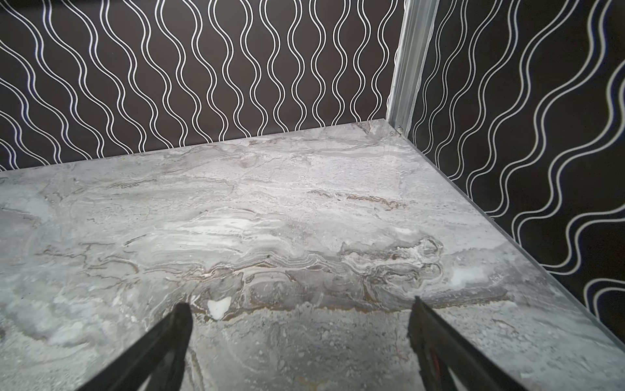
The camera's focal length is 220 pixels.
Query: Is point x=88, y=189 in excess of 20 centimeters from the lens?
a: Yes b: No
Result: a
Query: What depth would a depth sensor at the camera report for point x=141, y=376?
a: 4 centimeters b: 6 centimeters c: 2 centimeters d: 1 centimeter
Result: b
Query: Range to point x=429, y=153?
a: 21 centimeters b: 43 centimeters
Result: b
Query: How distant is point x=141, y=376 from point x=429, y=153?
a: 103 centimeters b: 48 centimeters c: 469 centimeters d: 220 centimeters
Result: b
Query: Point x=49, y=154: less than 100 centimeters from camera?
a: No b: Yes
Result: b
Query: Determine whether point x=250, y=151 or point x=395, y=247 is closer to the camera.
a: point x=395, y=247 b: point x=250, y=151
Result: a
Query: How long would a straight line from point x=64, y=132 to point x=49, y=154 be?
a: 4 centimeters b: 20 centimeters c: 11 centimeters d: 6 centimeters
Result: d
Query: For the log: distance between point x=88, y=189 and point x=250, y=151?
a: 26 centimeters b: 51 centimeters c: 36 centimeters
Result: a
